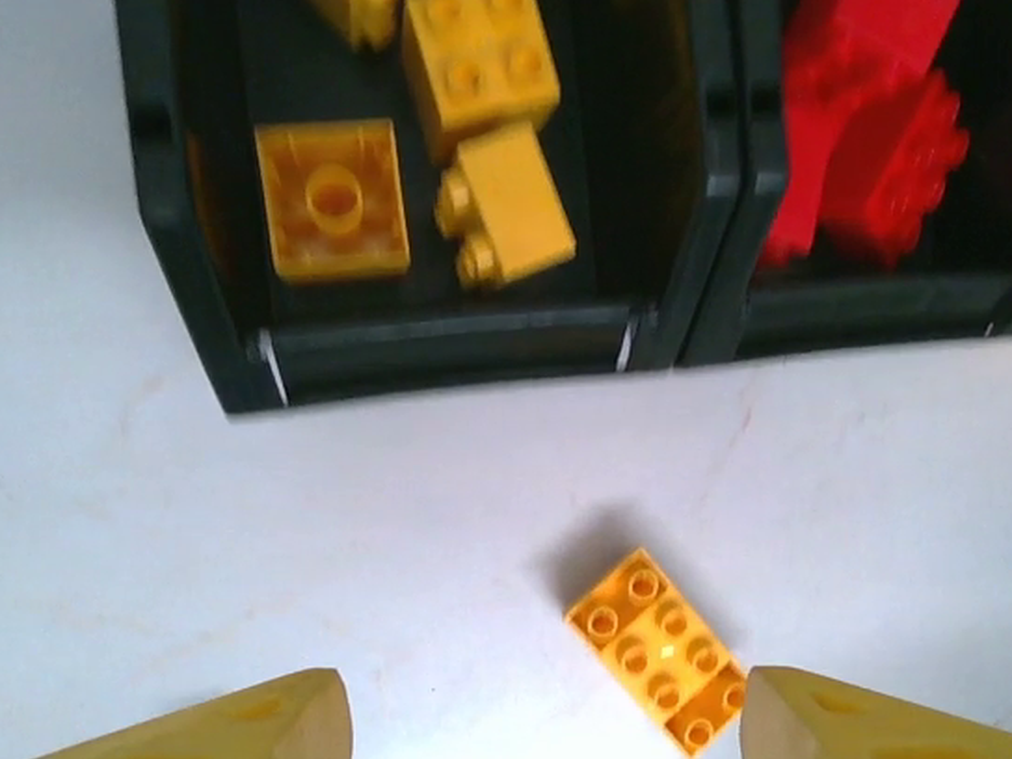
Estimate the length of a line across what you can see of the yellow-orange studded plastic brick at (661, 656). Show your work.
Actual size ≈ 3.1 cm
Opposite edges: (624, 688), (702, 622)
Size in the image = √((702 - 624)² + (688 - 622)²) = 102 px
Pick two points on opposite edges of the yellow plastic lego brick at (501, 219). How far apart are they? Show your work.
Actual size ≈ 3.4 cm
Opposite edges: (472, 140), (523, 276)
Size in the image = √((523 - 472)² + (276 - 140)²) = 145 px
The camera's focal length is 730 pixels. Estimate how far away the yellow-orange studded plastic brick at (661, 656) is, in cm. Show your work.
Depth = focal length · actual size / size in the image = 730 · 3.1 / 102 = 22.2 cm
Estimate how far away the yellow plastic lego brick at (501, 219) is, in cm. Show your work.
Depth = focal length · actual size / size in the image = 730 · 3.4 / 145 = 17.1 cm
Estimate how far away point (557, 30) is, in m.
0.22
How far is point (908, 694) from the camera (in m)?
0.26
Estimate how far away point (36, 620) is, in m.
0.20
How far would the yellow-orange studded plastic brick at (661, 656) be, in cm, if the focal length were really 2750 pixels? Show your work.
Depth = focal length · actual size / size in the image = 2750 · 3.1 / 102 = 83.6 cm
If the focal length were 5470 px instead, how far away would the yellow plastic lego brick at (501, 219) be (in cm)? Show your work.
Depth = focal length · actual size / size in the image = 5470 · 3.4 / 145 = 128.3 cm
